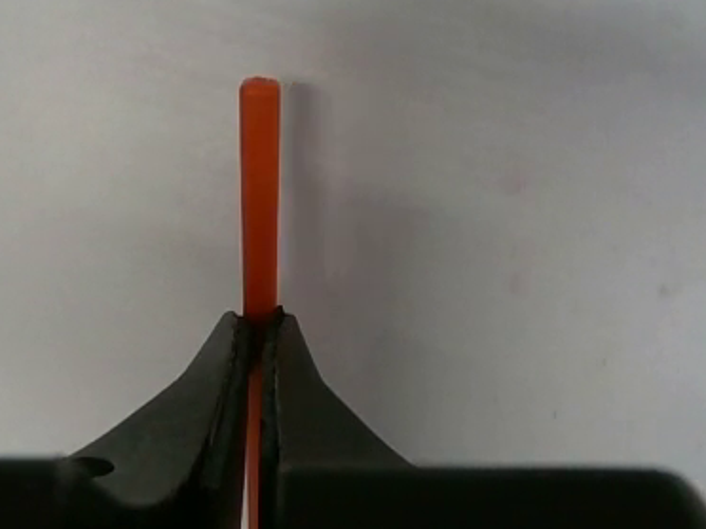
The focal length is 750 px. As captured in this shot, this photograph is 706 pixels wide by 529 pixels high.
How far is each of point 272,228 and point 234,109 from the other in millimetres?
26

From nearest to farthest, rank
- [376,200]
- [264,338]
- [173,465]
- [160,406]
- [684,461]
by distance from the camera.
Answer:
[173,465] < [160,406] < [264,338] < [376,200] < [684,461]

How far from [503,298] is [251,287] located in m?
0.055

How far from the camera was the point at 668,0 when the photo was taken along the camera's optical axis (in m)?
0.137

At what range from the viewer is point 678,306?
0.532ft

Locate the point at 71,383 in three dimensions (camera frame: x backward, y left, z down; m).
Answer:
(-0.182, 0.071, 0.030)

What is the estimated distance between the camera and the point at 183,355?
0.176 meters

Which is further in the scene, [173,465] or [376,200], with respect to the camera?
[376,200]

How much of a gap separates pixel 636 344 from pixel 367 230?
0.064m

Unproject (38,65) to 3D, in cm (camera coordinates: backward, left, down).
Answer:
(-14.9, 6.6, -4.2)

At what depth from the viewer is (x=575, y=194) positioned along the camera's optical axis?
0.503 ft

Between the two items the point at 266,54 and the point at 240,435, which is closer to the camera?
the point at 240,435

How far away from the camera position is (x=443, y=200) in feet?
0.511

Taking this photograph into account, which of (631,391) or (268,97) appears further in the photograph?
(631,391)

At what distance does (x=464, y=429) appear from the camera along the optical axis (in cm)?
17.9

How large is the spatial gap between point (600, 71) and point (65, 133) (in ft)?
0.359

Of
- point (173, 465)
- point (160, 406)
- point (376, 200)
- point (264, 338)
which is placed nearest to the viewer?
point (173, 465)

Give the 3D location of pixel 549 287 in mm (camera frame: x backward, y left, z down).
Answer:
(-162, -41, 5)

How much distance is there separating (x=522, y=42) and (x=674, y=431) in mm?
96

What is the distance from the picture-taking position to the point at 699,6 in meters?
0.137

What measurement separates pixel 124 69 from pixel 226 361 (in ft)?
0.233

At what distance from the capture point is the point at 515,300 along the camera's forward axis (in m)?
0.164

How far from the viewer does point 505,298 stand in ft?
0.538
